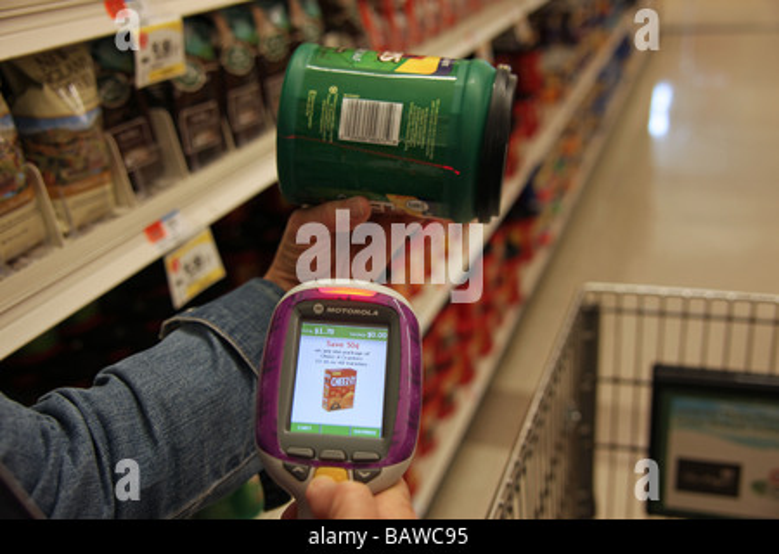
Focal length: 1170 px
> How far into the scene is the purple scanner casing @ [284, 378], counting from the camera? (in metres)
approximately 0.663 m
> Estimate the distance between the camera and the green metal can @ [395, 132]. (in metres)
approximately 0.718 m
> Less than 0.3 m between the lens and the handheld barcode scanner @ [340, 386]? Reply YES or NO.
NO
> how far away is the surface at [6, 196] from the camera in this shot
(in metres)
approximately 0.792 m
